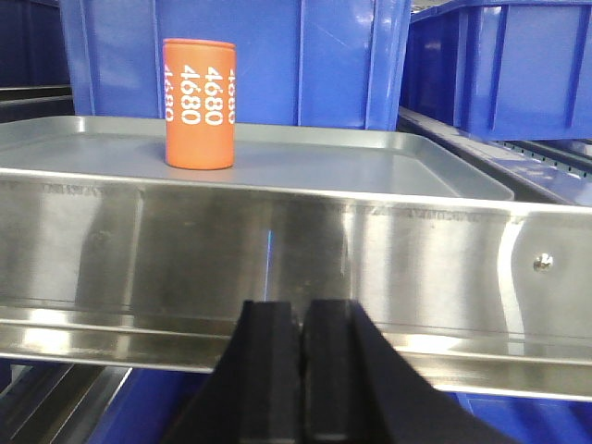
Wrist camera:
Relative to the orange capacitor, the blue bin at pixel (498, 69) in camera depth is farther.
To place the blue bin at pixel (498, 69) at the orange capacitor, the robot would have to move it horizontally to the left in the image.
